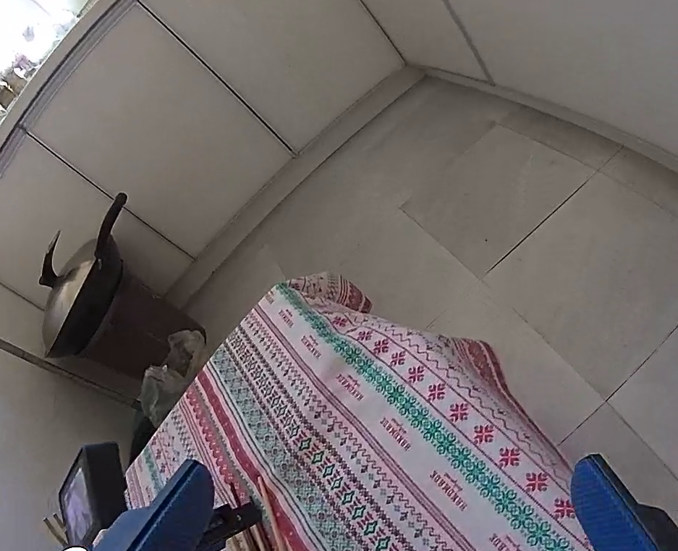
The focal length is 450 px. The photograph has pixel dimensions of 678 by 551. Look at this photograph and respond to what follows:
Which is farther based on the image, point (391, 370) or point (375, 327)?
point (375, 327)

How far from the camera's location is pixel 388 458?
0.342 m

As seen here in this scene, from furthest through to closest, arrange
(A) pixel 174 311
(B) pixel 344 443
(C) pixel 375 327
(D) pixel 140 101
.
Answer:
1. (A) pixel 174 311
2. (D) pixel 140 101
3. (C) pixel 375 327
4. (B) pixel 344 443

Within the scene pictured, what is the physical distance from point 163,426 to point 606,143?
2.901ft

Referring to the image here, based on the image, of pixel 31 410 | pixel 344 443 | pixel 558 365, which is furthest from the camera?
pixel 31 410

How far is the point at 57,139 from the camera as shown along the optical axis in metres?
0.916

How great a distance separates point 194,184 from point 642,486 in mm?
1157

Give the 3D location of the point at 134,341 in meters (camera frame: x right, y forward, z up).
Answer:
(-0.495, 0.987, -0.142)

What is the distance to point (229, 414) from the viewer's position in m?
0.489

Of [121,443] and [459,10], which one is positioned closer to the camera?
[459,10]

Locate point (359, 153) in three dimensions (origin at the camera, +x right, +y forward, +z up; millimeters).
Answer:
(51, 1184, 332)

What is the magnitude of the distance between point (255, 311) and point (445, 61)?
770 millimetres

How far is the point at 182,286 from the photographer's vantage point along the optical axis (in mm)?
1273

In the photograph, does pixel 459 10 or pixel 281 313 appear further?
pixel 459 10

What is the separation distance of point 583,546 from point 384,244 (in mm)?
746

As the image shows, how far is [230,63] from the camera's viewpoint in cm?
100.3

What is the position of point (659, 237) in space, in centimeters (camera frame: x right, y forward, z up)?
(47.6, 54.6, 7.6)

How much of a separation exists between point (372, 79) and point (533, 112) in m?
0.478

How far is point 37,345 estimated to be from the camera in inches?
39.30

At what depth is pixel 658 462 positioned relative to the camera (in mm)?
392

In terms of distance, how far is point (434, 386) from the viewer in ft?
1.159

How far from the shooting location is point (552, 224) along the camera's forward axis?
2.247 ft

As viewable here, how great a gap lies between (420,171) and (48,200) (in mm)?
941
